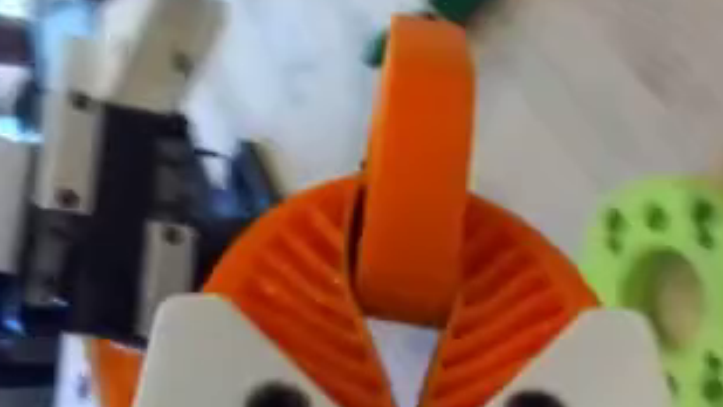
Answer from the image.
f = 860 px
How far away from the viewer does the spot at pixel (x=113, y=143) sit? 13.6 inches
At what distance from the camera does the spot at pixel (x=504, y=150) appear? 15.7 inches
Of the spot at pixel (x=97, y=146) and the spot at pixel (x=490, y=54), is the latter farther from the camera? yep
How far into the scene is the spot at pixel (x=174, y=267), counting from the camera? 13.5 inches
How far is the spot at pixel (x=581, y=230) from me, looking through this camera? 14.0 inches
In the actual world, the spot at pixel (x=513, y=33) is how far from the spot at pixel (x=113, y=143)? 7.4 inches
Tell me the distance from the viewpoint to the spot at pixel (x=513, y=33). 15.7 inches
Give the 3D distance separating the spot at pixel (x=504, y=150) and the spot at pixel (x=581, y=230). 2.4 inches
